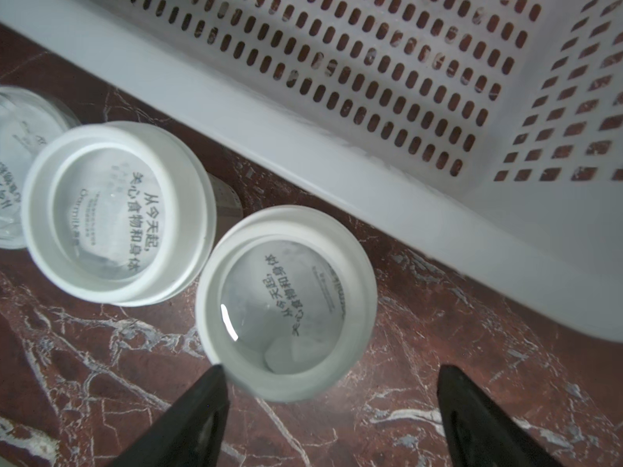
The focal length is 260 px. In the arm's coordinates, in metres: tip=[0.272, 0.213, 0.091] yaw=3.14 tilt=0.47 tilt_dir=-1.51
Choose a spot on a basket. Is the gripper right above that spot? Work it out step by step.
Basket: at (505, 129)
Where the gripper would land: (333, 374)
Gap right in the picture ≈ 0.101 m
Gap up in the picture ≈ 0.107 m
Picture right, in the arm's axes = (cos(yaw), sin(yaw)) = (cos(3.14), sin(3.14)) = (-1.000, 0.002)
Picture up, in the arm's axes = (-sin(yaw), cos(yaw)) = (-0.002, -1.000)
Move = gap right × picture right + gap up × picture up = 0.101 × (-1.000, 0.002) + 0.107 × (-0.002, -1.000) = (-0.101, -0.107) m
New position = tip + move = (0.272, 0.213) + (-0.101, -0.107) = (0.171, 0.106) m
Distance to move = √((-0.101)² + (-0.107)²) = 0.147 m
Lined up (within 0.02 m)? 0.147 ≥ 0.02, so no
